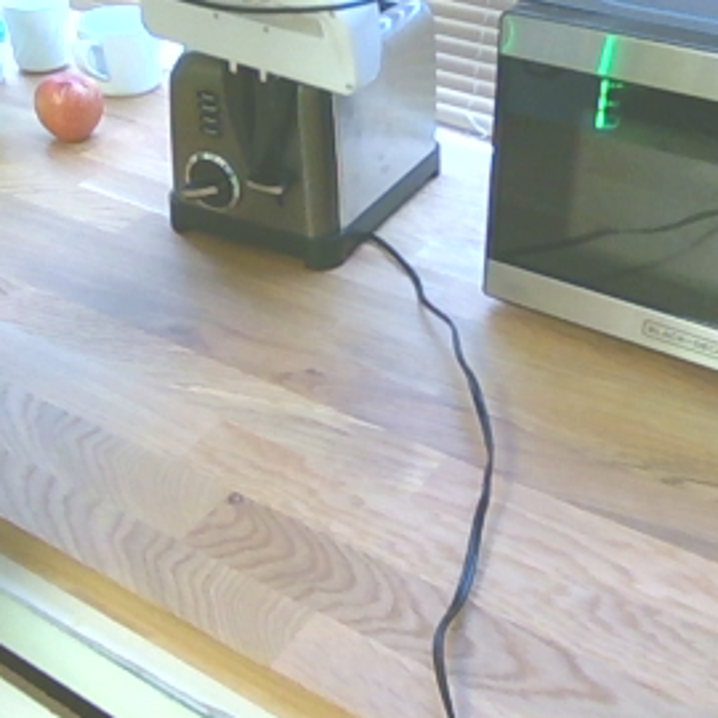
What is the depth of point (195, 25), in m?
0.790
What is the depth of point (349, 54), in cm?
72.6
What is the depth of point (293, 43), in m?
0.751
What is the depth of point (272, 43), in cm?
76.1
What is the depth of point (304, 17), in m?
0.738
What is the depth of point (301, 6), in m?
0.729
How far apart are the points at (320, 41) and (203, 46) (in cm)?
10.9
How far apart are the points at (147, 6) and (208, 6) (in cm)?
6.0
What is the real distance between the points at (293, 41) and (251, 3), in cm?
4.2
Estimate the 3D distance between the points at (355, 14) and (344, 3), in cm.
1.1
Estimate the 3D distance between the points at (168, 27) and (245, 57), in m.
0.072
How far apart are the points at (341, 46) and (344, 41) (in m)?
0.008
